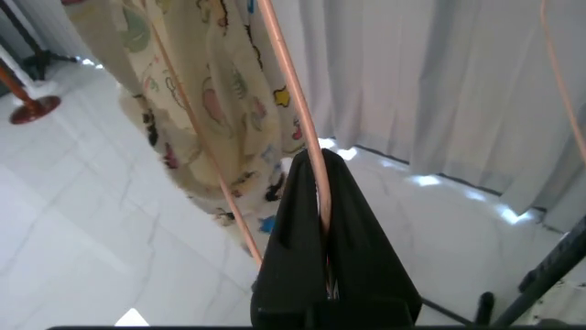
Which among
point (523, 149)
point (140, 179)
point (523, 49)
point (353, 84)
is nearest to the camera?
point (523, 49)

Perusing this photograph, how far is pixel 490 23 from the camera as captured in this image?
2.736 feet

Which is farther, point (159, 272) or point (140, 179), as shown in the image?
point (140, 179)

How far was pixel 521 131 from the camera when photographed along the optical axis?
1003mm

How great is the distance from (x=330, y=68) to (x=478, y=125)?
624 mm

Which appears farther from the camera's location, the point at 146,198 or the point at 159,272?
the point at 146,198

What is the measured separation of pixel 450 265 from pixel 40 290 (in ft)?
5.600

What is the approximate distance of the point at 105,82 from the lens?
260.0 centimetres

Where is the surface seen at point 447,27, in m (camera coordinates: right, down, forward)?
(0.481, -0.422, 0.900)

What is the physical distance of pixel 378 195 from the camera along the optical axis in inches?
53.52

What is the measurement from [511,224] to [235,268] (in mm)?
1122

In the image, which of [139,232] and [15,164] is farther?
[15,164]

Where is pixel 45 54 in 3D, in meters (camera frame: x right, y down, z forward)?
(-2.559, -1.161, 3.060)

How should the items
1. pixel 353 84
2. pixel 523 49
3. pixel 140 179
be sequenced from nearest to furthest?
pixel 523 49 < pixel 353 84 < pixel 140 179

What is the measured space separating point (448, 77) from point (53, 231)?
1.948 meters

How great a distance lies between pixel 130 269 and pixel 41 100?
218.5 centimetres

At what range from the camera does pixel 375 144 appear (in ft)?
4.953

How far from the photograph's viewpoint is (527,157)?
3.417 ft

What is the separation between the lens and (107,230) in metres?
1.469

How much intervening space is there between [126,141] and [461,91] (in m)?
1.931

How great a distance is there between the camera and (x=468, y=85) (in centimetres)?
102.2

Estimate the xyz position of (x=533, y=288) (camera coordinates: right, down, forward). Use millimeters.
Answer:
(468, 236, 564)

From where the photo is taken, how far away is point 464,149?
121.0cm
